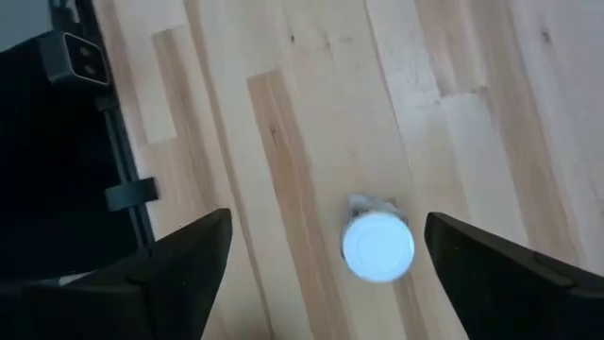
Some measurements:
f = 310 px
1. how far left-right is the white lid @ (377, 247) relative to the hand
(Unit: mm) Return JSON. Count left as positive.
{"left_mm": -36}
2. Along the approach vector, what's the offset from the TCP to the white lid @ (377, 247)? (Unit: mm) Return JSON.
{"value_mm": 65}
